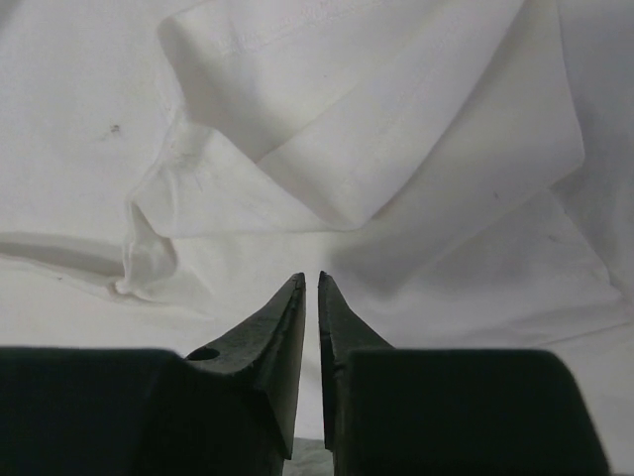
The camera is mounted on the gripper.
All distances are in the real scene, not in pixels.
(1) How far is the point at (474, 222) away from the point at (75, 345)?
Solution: around 21.6 centimeters
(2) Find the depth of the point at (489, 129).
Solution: around 15.3 centimeters
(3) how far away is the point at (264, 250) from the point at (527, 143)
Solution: around 12.0 centimeters
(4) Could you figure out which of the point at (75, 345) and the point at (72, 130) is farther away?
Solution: the point at (75, 345)
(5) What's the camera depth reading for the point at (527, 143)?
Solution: around 15.2 centimeters
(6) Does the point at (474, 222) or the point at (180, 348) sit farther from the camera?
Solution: the point at (180, 348)
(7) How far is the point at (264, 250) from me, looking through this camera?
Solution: around 18.1 centimeters
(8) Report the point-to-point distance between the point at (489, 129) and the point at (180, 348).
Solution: around 18.1 centimeters
